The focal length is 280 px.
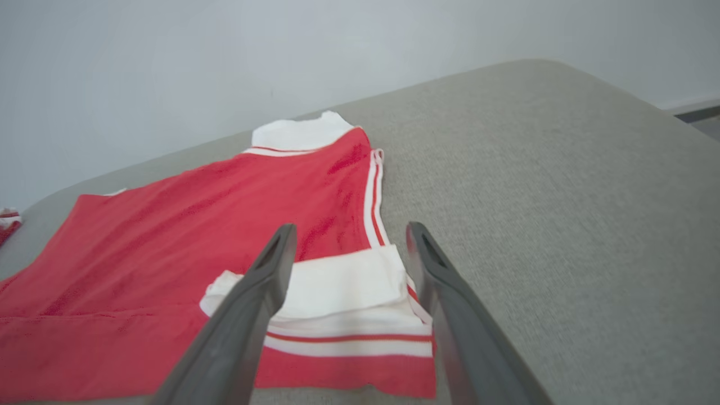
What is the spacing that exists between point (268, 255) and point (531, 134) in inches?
10.64

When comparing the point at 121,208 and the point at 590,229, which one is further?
the point at 121,208

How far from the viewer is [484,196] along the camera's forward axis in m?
0.216

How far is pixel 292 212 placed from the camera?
25.2cm

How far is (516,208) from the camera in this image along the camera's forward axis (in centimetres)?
20.3

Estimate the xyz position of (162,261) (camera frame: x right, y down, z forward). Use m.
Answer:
(-0.186, 0.039, 0.255)

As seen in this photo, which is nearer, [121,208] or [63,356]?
[63,356]

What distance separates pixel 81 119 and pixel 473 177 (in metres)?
0.858

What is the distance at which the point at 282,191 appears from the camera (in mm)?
278

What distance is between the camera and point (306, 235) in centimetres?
22.1

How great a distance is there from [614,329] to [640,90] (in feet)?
2.494

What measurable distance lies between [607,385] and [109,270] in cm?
40.0

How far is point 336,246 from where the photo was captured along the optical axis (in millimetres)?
214

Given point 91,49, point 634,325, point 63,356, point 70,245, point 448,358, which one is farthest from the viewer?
point 91,49

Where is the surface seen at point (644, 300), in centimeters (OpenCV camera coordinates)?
(15.7, 4.4, 14.5)

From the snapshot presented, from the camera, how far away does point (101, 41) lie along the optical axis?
0.515 meters

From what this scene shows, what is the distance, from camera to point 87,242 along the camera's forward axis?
313 mm

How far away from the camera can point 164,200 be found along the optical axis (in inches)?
12.54

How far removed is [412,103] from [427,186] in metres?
0.171

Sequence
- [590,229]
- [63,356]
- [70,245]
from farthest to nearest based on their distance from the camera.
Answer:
[70,245]
[63,356]
[590,229]

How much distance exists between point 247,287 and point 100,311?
0.262 metres

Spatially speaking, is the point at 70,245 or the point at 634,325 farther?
the point at 70,245

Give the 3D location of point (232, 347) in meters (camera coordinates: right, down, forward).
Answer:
(-0.030, 0.029, 0.063)
